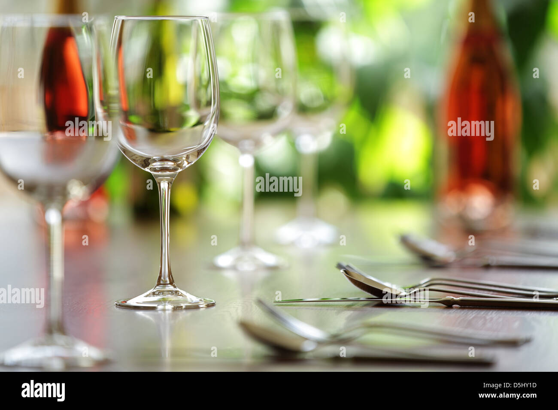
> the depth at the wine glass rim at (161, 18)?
0.811 meters
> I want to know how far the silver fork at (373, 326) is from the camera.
0.722 meters
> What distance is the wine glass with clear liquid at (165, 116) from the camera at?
0.805 meters
